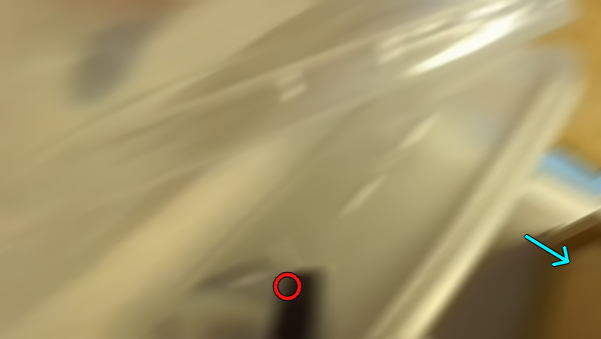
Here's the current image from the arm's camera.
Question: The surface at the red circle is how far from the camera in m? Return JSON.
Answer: {"estimate_m": 0.150}

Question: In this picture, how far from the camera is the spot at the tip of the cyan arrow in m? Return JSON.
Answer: {"estimate_m": 0.840}

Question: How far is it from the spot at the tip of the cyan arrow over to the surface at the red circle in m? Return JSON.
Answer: {"estimate_m": 0.754}

